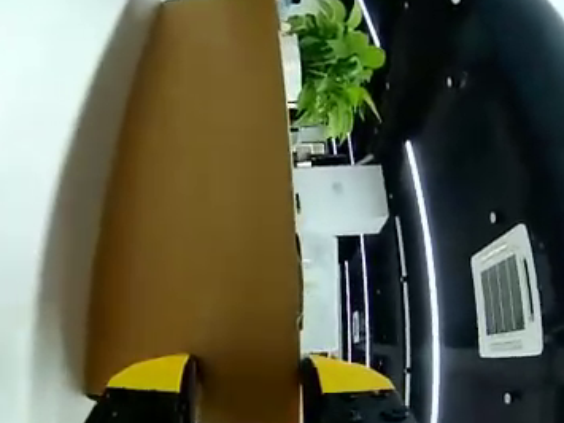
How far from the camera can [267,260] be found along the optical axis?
13.0 centimetres

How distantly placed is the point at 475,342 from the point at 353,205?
3385 mm

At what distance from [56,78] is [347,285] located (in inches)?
252.75

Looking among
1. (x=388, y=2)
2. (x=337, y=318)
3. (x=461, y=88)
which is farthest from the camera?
(x=388, y=2)

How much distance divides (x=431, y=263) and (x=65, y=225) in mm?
4271

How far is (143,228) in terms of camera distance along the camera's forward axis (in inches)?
5.51

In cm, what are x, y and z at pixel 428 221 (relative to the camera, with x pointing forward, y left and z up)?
(395.4, -185.8, -13.2)

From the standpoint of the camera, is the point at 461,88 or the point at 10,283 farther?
the point at 461,88

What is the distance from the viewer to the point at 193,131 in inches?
6.24

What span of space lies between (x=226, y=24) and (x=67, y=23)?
108mm

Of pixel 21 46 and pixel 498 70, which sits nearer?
pixel 21 46

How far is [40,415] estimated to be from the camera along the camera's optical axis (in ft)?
0.275

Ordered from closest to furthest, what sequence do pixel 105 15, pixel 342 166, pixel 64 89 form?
pixel 64 89
pixel 105 15
pixel 342 166

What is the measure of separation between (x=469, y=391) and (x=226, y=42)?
3850mm

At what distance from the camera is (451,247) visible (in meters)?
3.399

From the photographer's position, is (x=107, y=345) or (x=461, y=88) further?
(x=461, y=88)

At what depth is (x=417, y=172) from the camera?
418.2 cm

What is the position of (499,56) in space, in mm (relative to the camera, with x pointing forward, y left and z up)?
(2214, -1934, 1301)

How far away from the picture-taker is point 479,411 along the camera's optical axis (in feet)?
8.186

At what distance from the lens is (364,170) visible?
18.759 ft

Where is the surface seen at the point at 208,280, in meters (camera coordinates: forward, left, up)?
(0.128, 0.028, -0.028)

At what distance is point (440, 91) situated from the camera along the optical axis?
3325mm

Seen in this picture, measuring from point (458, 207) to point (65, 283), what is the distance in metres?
3.728
